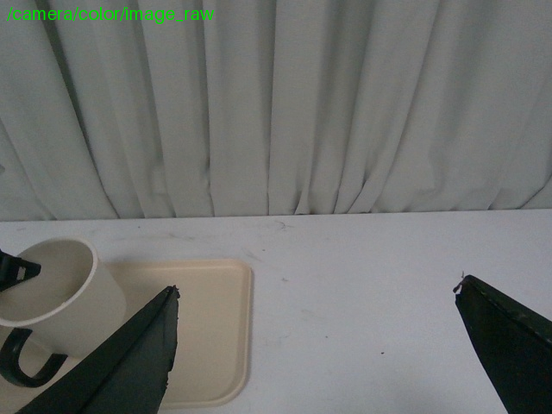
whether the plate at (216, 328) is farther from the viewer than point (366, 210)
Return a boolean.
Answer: false
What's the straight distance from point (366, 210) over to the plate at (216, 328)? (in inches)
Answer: The straight-line distance between point (366, 210) and the plate at (216, 328) is 14 in.
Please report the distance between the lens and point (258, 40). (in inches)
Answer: The camera sees point (258, 40) at a depth of 18 in.
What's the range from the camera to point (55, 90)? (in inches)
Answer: From the viewpoint of this photo, point (55, 90) is 19 in away.
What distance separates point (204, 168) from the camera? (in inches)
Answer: Point (204, 168) is at a depth of 22 in.
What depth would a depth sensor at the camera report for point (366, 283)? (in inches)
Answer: In this image, the depth of point (366, 283) is roughly 19 in.
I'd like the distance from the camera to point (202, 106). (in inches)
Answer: Along the camera's viewing axis, point (202, 106) is 20 in out.
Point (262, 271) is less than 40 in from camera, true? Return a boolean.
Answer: true
